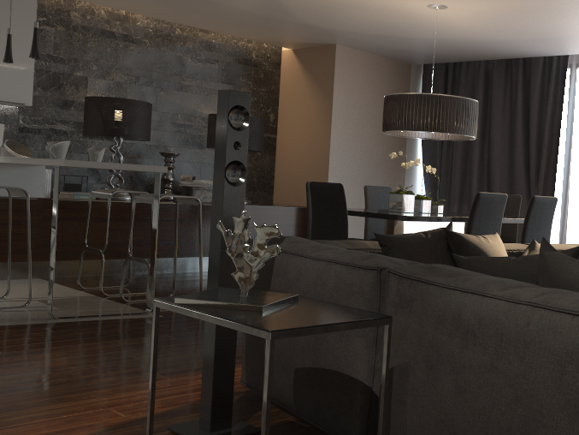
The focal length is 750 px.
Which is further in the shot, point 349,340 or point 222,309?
point 349,340

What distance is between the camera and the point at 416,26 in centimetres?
701

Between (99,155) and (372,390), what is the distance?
3.52 meters

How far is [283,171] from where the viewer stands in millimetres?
8992

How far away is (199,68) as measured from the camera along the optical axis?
841cm

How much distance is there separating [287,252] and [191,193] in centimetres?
496

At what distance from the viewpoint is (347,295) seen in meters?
2.71

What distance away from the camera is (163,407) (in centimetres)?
323

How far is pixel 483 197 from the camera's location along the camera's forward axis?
17.1 feet

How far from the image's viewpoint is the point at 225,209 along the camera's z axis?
2831mm

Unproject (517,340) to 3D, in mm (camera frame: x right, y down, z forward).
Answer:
(604, 330, 1948)

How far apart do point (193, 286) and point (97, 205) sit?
1.16 metres

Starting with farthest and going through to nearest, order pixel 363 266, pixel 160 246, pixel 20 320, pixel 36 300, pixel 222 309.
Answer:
pixel 160 246, pixel 36 300, pixel 20 320, pixel 363 266, pixel 222 309

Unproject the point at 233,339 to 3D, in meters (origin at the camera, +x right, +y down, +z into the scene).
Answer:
(-0.20, 0.45, 2.90)

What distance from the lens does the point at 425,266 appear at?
2463 mm

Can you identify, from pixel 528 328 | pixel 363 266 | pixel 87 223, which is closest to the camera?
pixel 528 328

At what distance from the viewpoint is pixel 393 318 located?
2449 mm

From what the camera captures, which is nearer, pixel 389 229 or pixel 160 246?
pixel 389 229

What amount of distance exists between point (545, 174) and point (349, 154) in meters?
2.23

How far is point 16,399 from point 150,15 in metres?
5.22

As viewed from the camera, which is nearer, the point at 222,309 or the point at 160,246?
the point at 222,309

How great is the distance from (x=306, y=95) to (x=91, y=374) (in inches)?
216

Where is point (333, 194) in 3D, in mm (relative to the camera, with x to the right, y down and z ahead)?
(318, -165, 5523)
